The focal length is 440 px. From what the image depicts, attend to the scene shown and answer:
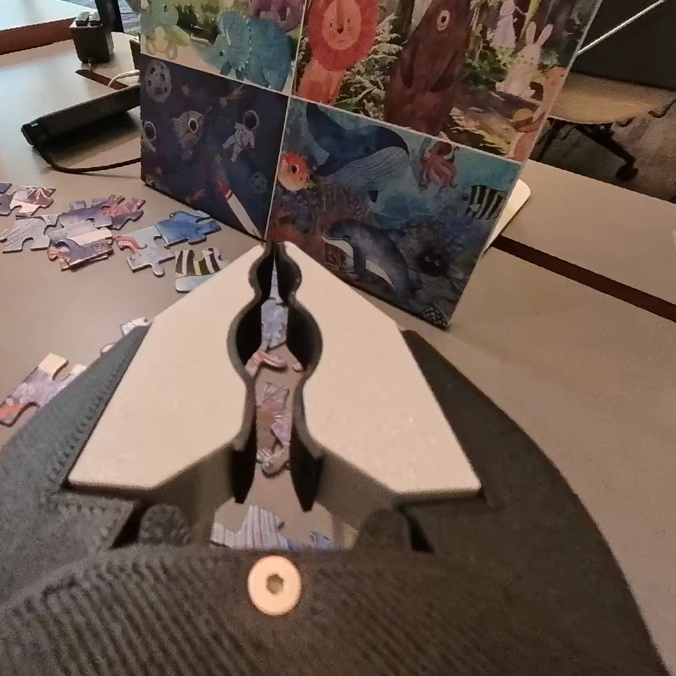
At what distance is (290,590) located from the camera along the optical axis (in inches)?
2.17

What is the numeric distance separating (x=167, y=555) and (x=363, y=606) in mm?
23

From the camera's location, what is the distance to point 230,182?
32.7 cm

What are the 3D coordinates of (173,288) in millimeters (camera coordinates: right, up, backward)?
(-119, 36, -294)

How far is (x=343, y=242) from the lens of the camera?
304 millimetres

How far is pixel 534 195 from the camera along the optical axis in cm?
42.5

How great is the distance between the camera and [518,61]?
21.2cm

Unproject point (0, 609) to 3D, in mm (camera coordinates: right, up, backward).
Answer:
(-40, -32, -50)

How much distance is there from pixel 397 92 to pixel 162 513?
254 millimetres

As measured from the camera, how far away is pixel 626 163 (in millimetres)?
1893

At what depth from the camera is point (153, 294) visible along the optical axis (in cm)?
28.8

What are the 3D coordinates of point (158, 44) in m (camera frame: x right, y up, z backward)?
(-0.141, 0.231, -0.298)

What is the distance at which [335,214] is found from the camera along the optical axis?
0.297 meters

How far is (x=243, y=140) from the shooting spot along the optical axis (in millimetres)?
303
